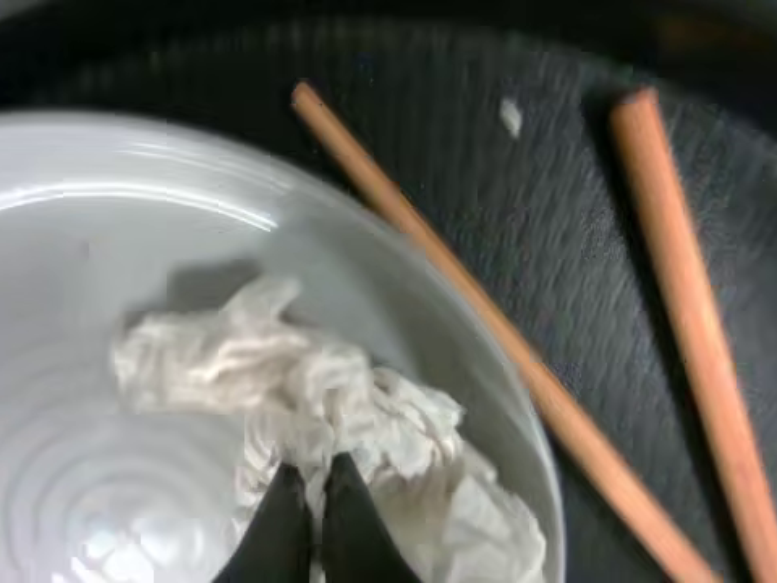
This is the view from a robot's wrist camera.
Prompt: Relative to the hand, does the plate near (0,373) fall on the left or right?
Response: Left

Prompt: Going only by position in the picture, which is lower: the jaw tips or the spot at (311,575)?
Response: The spot at (311,575)

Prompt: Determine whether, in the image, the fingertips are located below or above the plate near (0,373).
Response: Below

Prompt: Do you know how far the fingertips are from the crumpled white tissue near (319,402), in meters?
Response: 0.015 meters

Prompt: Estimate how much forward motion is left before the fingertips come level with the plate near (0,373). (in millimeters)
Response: 24 millimeters

